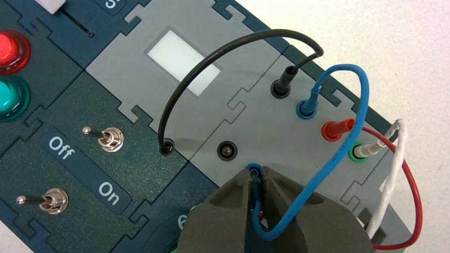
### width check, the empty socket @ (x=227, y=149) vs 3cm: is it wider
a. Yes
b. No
b

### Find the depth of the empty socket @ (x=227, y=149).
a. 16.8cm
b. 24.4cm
a

